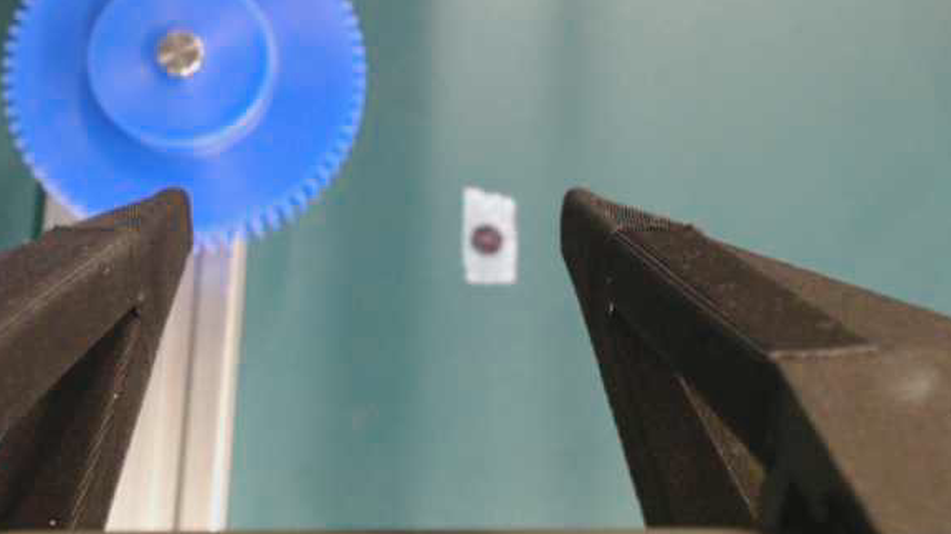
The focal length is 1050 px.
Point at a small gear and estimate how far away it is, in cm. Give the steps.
Position in the image: (184, 50)
Edge pixels: (13, 26), (360, 117)
Apparent size = sqrt((360 - 13)^2 + (117 - 26)^2) = 359 px
True size: about 10.4 cm
Distance from the camera = focal length * true size / apparent size = 1050 * 10.4 / 359 = 30.4 cm
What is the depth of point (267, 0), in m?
0.307
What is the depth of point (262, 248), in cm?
36.0
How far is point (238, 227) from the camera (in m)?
0.293
